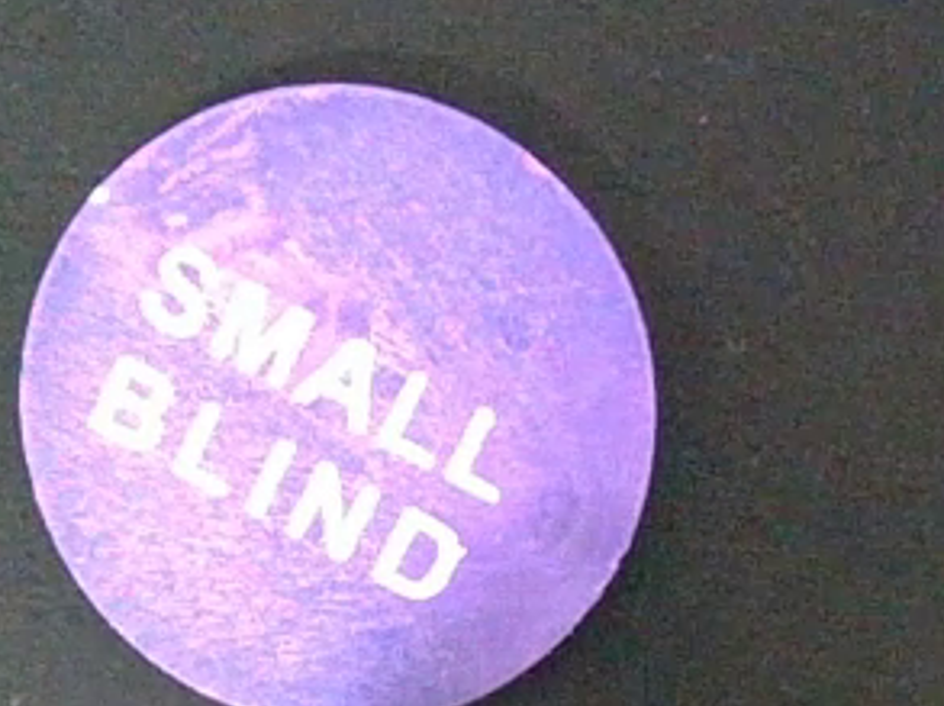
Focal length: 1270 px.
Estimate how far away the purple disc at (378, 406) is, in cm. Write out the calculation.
Physical size ~ 4.7 cm
Edge pixels: (20, 406), (652, 406)
Size in the image = 652 - 20 = 632 px
Distance from the camera = focal length * physical size / size in the image = 1270 * 4.7 / 632 = 9.4 cm
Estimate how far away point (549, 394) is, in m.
0.093
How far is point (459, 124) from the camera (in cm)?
9.0
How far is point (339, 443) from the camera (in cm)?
9.4
